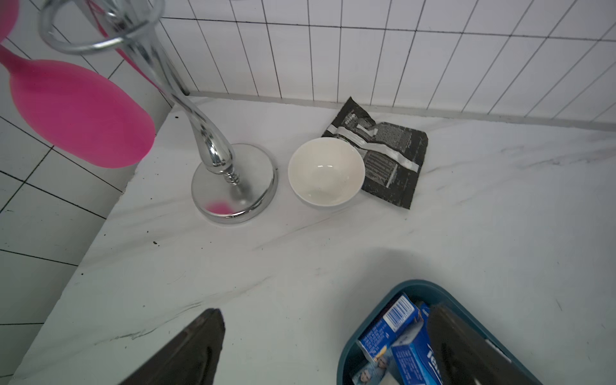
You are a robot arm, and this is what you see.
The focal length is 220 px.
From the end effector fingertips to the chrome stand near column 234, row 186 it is 313 mm.
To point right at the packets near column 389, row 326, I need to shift 79 mm to the right and 145 mm down.
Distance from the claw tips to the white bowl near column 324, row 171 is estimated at 298 mm.
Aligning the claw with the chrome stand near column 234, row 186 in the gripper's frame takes 143 mm to the left and 69 mm down.
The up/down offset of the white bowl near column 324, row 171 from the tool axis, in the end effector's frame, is 53 mm down.
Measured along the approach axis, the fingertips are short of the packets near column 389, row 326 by 90 mm.
